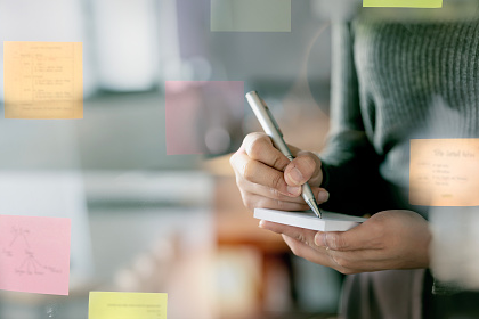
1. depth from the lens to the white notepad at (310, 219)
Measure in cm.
That's 51.2 cm.
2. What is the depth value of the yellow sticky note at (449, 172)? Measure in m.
It's about 0.561 m away.
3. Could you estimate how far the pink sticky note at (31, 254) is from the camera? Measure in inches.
Somewhere near 23.3 in.
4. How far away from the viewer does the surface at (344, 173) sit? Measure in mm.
Approximately 572 mm.
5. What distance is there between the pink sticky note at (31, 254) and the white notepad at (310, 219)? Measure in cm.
Roughly 28.6 cm.
